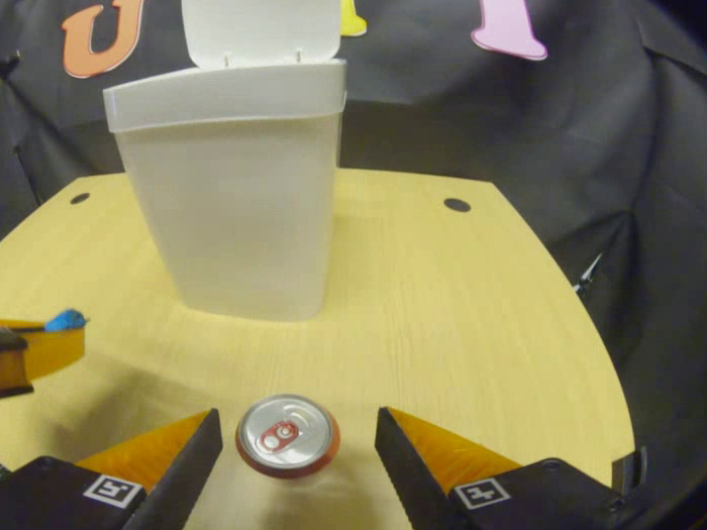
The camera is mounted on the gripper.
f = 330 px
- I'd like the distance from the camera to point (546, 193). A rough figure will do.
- 66 cm.
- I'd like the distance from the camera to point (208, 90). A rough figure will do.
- 17 cm.
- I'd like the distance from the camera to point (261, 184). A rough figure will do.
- 23 cm.
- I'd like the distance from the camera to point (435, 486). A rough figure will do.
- 8 cm.
